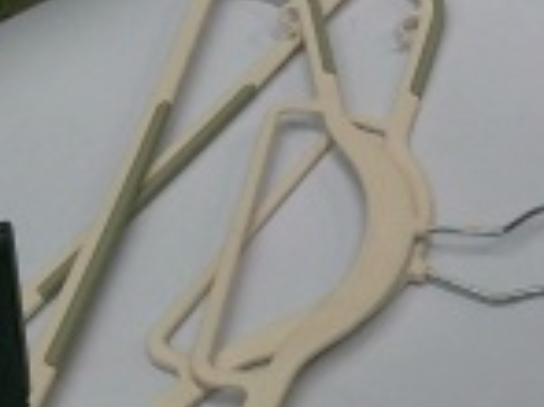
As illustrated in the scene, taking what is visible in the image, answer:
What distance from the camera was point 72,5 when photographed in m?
0.483

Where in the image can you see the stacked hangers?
(346, 186)

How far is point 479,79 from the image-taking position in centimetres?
38.3

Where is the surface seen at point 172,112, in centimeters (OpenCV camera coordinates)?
(-4.7, -4.4, 38.9)

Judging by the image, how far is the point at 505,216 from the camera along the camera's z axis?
0.314 m

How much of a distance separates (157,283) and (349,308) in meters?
0.075

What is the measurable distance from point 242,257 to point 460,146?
11.0cm

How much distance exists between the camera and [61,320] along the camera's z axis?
0.293m

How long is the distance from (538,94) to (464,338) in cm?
14.9

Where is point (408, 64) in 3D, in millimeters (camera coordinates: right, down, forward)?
(67, -68, 391)

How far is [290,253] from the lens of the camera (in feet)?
1.021

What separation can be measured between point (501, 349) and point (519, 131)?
122mm

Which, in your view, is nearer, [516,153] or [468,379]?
[468,379]

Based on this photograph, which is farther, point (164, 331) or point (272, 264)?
point (272, 264)

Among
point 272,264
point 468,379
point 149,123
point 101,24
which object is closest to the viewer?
point 468,379

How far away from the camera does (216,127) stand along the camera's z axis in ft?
1.228

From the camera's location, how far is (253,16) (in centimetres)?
45.3

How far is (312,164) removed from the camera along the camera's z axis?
13.78 inches
